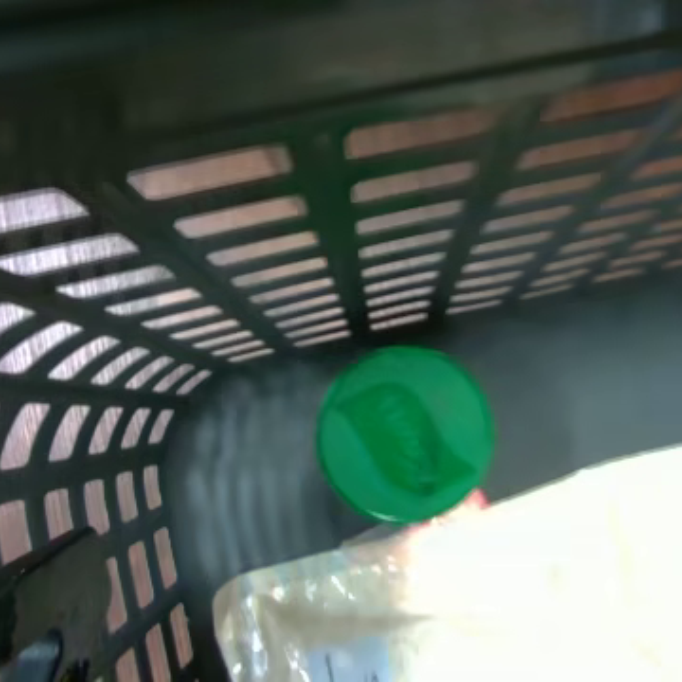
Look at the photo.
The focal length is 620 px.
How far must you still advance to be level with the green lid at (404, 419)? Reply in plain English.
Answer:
The gripper's remaining advance to be level with the green lid at (404, 419) is 4.6 inches.
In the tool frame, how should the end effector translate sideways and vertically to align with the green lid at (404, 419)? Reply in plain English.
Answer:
Aligning the claw with the green lid at (404, 419) in gripper coordinates takes 0.2 inches to the left and 2.0 inches down.
